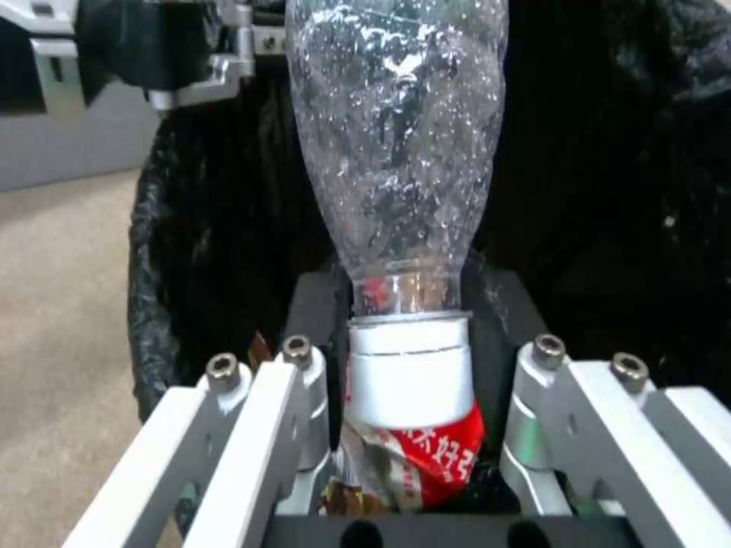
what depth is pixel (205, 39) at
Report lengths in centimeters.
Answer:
16.8 cm
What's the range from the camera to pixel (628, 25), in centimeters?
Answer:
18.0 cm
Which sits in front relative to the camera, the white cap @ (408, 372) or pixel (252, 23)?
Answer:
the white cap @ (408, 372)
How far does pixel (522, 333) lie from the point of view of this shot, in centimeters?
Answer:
9.2 cm
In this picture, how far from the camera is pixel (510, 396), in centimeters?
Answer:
9.4 cm
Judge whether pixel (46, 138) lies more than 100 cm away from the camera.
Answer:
no
